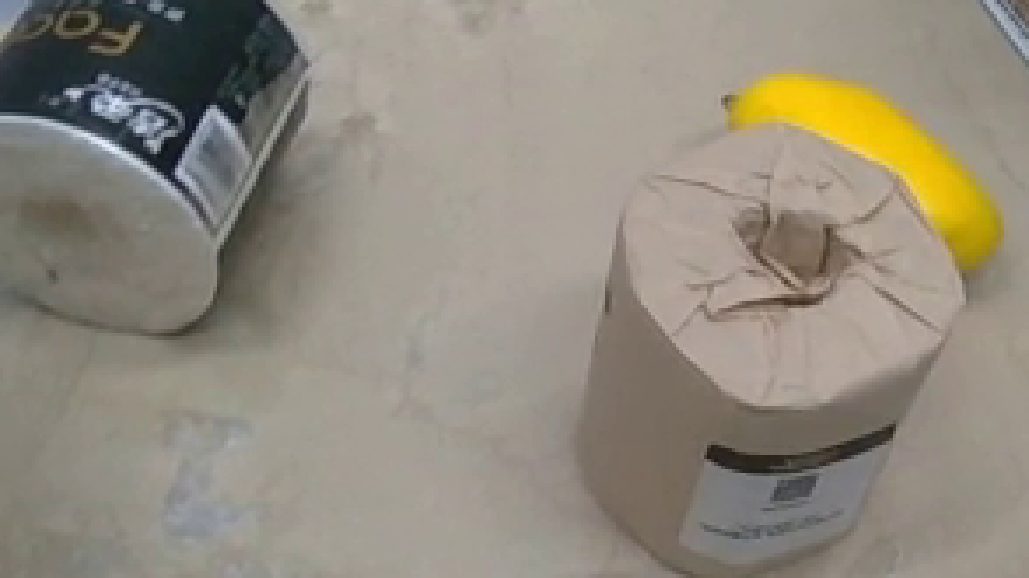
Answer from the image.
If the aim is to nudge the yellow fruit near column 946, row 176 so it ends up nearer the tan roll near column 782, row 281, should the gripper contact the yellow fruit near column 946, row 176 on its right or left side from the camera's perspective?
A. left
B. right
B
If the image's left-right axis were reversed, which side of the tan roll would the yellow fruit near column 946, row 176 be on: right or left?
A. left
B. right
A
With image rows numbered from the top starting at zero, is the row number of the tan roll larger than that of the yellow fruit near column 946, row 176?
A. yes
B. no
A
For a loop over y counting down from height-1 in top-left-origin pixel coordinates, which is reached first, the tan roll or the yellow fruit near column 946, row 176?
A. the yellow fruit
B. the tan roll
B
